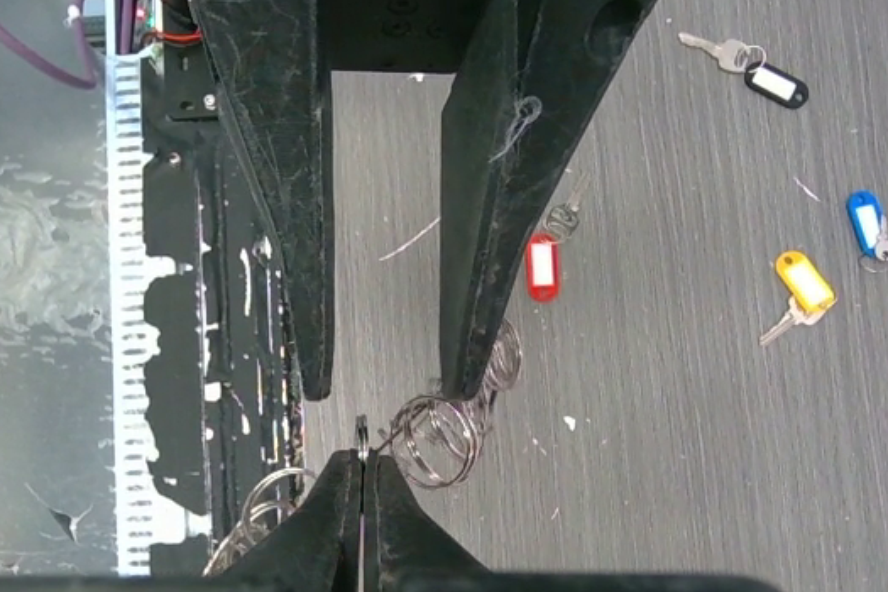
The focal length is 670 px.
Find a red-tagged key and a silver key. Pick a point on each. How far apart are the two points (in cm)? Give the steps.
Red-tagged key: at (542, 252), depth ≈ 47.5 cm
Silver key: at (733, 53), depth ≈ 48.3 cm
Offset across the image ≈ 20.8 cm
Depth offset = 48.3 − 47.5 = 0.8 cm
Distance = √(offset across the image² + depth offset²) = √(20.8² + 0.8²) = 20.8 cm
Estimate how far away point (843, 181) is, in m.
0.475
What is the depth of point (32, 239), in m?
0.494
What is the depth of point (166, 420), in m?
0.481
